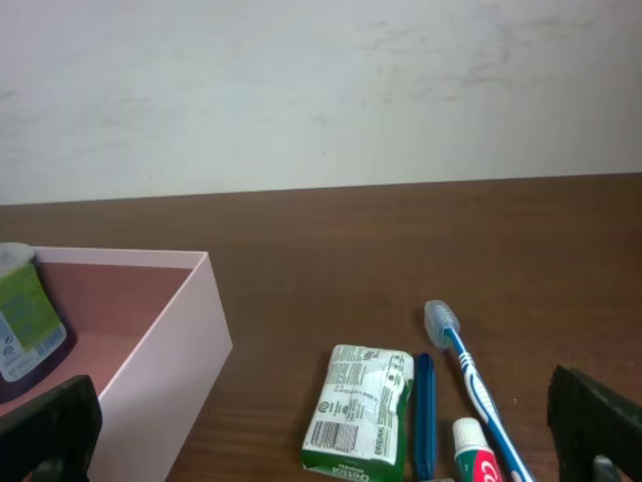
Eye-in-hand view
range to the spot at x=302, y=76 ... 556 millimeters.
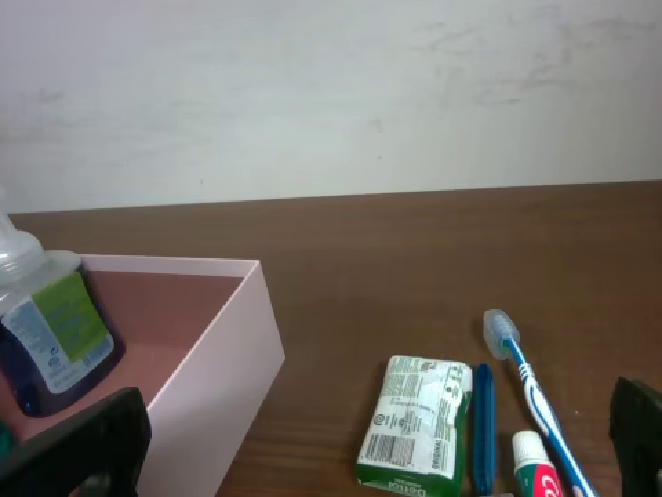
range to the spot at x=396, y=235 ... 518 millimeters.
